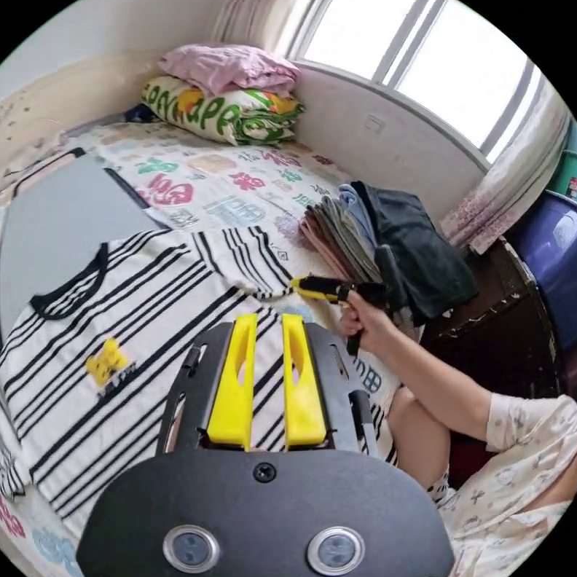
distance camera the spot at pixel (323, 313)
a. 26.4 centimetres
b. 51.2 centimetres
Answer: b.
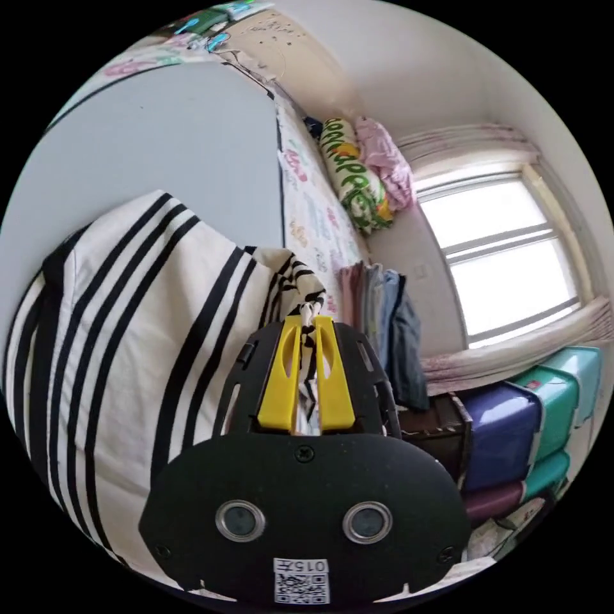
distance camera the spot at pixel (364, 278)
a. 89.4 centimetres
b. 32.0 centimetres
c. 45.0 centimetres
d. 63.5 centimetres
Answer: d.
